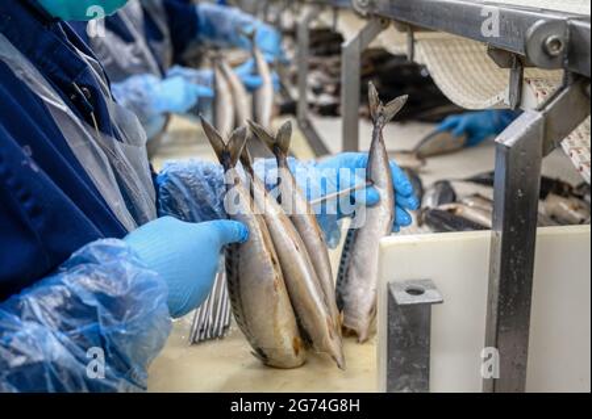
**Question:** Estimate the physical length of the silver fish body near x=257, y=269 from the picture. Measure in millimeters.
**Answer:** 262 mm.

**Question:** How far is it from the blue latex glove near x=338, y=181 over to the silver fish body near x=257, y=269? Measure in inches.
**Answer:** 7.1 in.

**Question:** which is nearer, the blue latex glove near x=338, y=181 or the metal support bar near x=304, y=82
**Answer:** The blue latex glove.

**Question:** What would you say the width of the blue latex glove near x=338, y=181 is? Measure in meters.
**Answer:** 0.109 m.

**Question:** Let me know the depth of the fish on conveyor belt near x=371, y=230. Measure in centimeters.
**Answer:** 114.5 cm.

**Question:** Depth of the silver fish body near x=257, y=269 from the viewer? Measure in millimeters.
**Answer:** 1063 mm.

